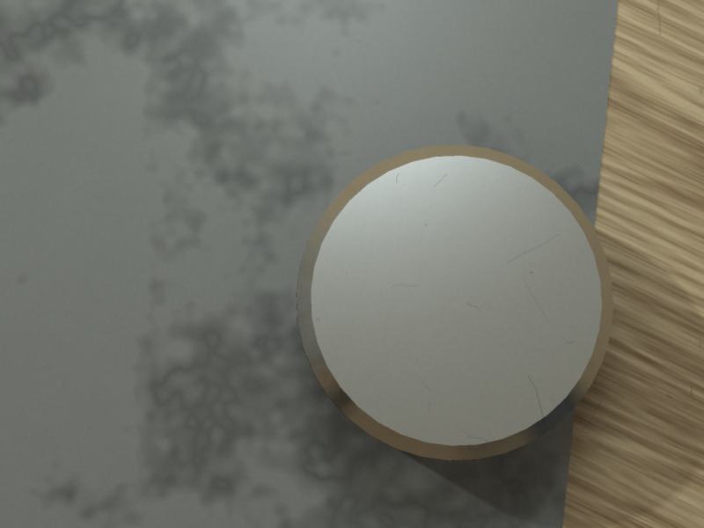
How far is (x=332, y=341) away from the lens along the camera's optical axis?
11.23 inches

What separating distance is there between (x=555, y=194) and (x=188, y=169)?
0.110 meters

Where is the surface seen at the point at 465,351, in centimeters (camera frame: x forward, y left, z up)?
(28.5, -3.0, -2.3)

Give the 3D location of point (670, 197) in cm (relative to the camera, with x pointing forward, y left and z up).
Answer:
(32.6, -9.6, 2.0)

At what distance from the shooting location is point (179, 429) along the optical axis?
317mm

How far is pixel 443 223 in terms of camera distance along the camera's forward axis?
28.9cm

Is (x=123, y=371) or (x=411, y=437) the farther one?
(x=123, y=371)

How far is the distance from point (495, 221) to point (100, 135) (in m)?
0.124

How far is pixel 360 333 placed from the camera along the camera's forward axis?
0.937 feet

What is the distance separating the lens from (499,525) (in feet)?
1.030

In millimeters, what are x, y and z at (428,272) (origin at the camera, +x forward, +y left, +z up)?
(288, -20, -2)

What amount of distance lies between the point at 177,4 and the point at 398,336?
5.02 inches

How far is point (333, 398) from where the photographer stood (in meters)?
0.287

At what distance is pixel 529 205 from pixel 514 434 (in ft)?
0.199

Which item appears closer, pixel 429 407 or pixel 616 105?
pixel 429 407

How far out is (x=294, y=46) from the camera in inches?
13.04

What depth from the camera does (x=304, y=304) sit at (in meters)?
0.288

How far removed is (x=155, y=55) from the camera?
331mm

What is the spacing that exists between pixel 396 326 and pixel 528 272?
3.8 centimetres

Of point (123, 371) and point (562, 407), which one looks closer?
point (562, 407)
